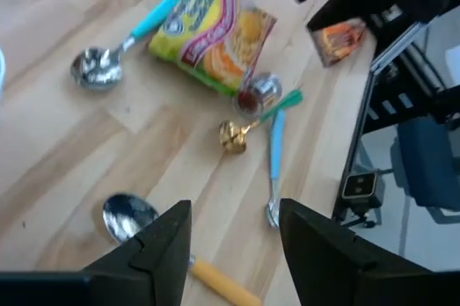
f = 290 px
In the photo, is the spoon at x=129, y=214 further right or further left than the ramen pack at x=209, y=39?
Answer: left
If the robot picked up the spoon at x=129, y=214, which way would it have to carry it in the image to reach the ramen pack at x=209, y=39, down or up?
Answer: up
